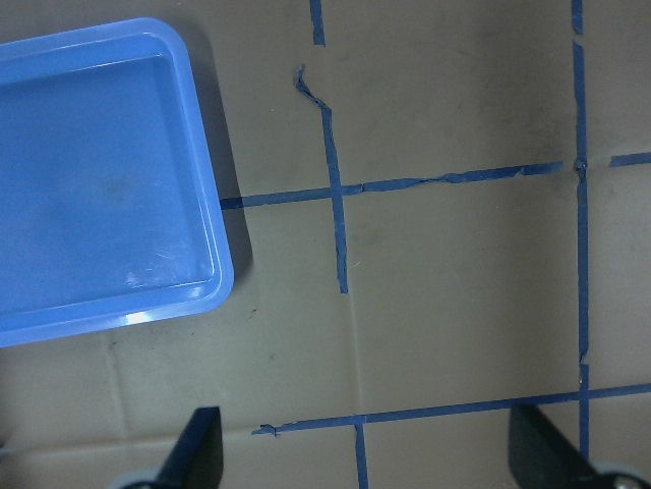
From the lens, the surface at (501, 378) is about 48.9 centimeters away.
The surface at (169, 230) sits 46.2 centimeters from the camera.
From the lens, the surface at (604, 92) is about 44.2 centimeters away.
In this image, the depth of the surface at (487, 252) is roughly 46.7 centimeters.
The distance separating the surface at (474, 16) and the surface at (501, 378) is roughly 35.4 centimeters.
